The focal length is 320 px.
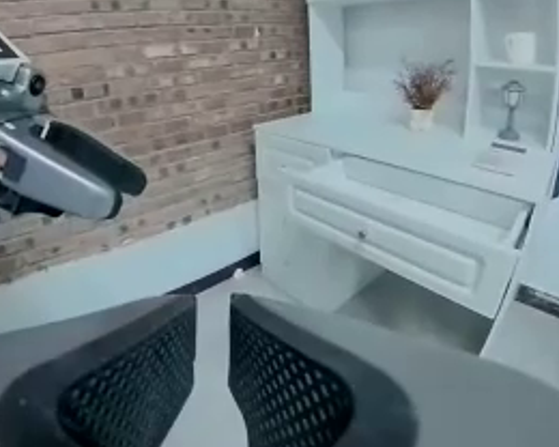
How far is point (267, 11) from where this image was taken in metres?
1.251

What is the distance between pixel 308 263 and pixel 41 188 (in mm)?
1199

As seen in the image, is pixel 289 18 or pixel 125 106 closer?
pixel 125 106

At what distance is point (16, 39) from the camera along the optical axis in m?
0.662

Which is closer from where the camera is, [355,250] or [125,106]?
[355,250]

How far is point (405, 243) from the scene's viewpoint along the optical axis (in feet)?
2.254

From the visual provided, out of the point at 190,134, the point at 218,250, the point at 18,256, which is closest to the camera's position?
the point at 18,256

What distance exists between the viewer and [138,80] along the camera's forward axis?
992mm

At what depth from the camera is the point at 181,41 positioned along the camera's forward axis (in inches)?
41.00

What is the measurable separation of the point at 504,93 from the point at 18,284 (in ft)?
5.820

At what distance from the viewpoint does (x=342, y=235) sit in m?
0.812

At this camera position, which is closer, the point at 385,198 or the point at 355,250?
the point at 355,250

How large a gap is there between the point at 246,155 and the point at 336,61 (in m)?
0.648

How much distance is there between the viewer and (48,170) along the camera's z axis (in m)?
0.165

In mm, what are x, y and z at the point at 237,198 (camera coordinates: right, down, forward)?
(-196, -114, 1539)

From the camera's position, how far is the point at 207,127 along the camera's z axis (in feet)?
4.183

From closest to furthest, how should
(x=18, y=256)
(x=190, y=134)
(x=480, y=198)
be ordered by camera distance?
(x=480, y=198)
(x=18, y=256)
(x=190, y=134)

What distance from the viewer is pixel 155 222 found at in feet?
4.191

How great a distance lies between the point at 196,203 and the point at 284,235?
15.84 inches

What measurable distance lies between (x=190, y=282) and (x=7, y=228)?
810 mm

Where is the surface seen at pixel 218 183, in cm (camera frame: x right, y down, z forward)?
(-27.0, -17.3, 142.5)

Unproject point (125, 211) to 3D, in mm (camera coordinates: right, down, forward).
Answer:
(-584, -29, 1164)

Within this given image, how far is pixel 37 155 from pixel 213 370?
3.812 feet
